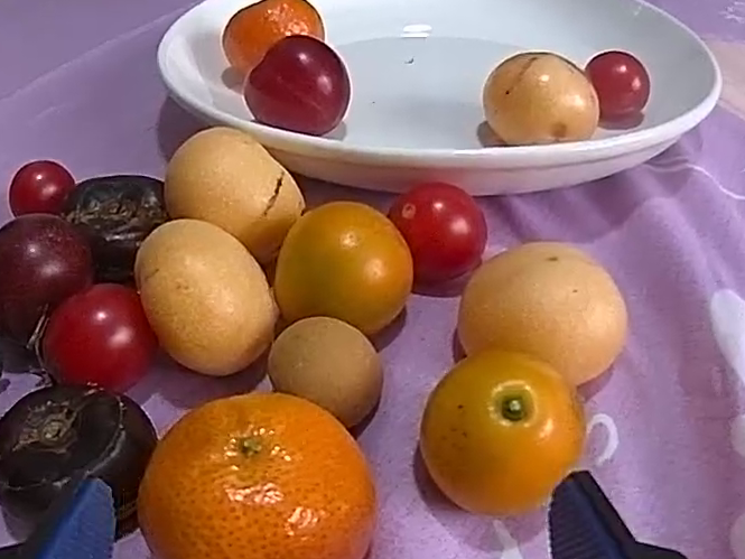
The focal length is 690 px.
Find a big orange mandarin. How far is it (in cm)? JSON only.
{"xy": [254, 503], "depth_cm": 12.2}
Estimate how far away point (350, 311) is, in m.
0.184
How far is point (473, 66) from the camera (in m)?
0.327
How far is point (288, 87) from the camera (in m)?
0.252
